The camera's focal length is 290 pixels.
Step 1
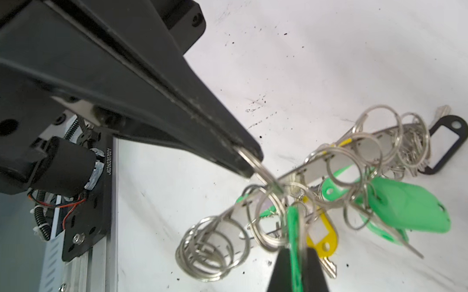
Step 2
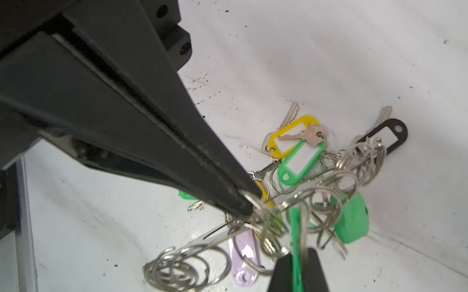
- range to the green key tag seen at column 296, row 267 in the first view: 8.6 centimeters
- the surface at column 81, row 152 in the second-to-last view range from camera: 42.2 centimeters
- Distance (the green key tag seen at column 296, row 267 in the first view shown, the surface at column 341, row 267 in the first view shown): 14.2 centimeters
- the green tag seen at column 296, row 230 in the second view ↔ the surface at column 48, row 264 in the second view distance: 30.7 centimeters
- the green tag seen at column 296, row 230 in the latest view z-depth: 9.5 centimeters
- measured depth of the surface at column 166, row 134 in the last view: 9.6 centimeters
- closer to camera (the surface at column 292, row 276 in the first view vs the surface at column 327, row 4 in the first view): The surface at column 292, row 276 in the first view
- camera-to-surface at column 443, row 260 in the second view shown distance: 18.3 centimeters
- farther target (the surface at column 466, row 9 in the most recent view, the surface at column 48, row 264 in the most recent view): The surface at column 48, row 264 in the most recent view
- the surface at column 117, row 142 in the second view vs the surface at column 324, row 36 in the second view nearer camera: The surface at column 117, row 142 in the second view
